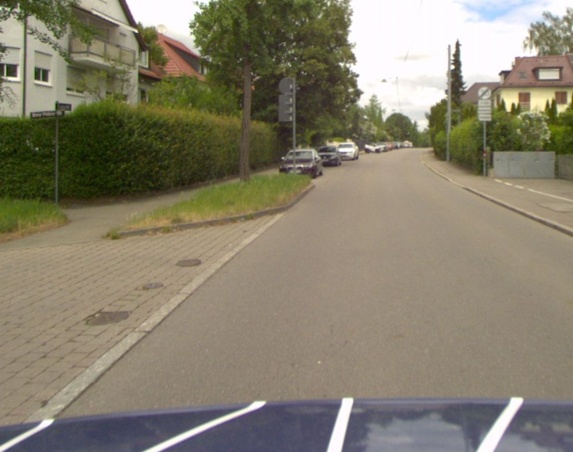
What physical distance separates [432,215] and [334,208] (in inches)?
105

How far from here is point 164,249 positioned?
874 cm

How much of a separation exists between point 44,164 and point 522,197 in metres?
14.2

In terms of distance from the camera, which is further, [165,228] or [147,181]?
[147,181]

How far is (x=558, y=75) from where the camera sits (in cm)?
4956

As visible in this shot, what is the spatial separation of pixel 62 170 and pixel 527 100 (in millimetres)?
49640

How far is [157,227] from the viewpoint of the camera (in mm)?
9684

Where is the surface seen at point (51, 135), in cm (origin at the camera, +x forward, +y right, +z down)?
(1403, -613, -251)

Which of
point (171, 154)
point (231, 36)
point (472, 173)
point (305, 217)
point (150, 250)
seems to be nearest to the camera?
point (150, 250)

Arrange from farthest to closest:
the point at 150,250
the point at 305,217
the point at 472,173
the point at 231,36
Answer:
the point at 472,173
the point at 231,36
the point at 305,217
the point at 150,250

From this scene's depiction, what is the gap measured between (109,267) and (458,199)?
1155 centimetres

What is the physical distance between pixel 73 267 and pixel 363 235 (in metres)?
4.85

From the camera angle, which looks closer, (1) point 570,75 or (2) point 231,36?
(2) point 231,36

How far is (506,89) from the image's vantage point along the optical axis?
5070 cm

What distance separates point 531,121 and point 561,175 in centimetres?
351

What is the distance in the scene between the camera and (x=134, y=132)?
14445 millimetres

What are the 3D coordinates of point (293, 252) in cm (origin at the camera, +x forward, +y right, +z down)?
(831, 16, 38)

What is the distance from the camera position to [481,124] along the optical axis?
23346 millimetres

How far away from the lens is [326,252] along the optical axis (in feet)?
26.8

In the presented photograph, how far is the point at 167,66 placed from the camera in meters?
40.3

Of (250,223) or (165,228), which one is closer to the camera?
(165,228)

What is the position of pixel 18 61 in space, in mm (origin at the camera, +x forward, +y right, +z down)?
(20910, -10617, -6737)

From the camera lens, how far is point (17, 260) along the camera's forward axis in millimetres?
8282
